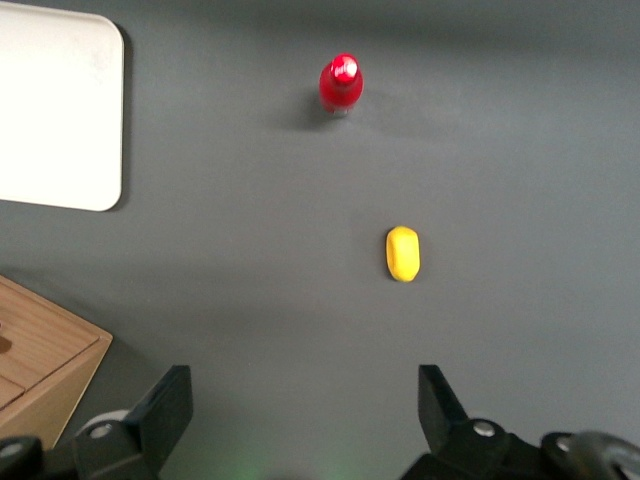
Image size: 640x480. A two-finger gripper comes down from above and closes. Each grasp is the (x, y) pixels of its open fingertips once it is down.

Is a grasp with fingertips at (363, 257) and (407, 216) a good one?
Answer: No

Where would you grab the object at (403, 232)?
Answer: [[380, 252], [422, 251]]

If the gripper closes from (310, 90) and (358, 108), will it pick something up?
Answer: No

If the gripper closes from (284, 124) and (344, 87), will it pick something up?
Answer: No

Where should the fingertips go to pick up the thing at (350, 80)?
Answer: [[314, 100], [372, 57]]

